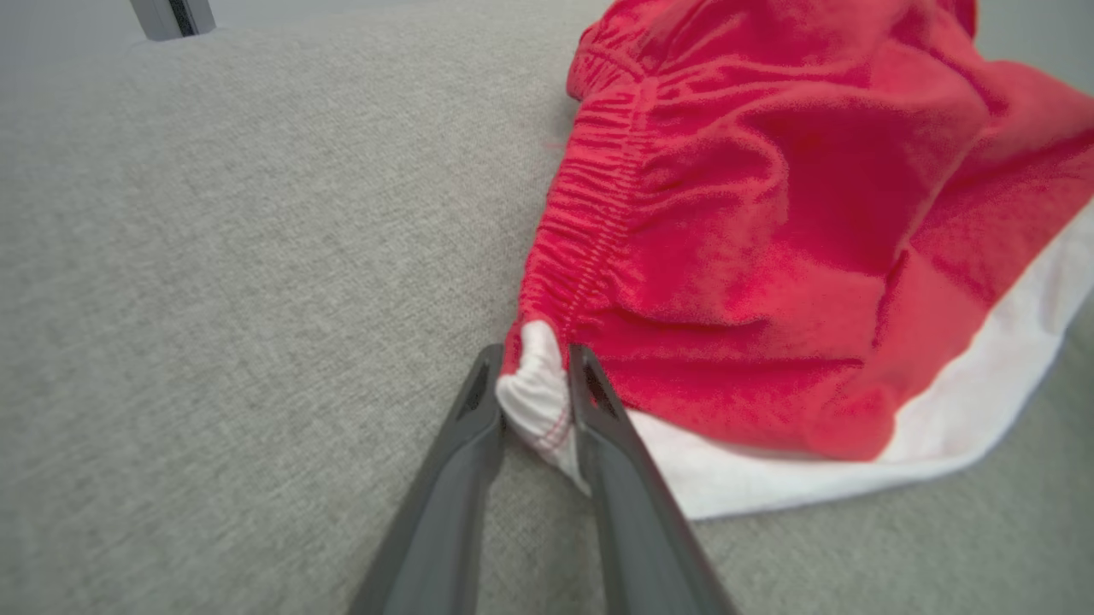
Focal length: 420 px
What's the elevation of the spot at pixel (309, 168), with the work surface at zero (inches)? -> Roughly 0.0 inches.
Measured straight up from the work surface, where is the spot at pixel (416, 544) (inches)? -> Roughly 0.9 inches.
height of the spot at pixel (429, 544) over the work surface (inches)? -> Roughly 0.9 inches.
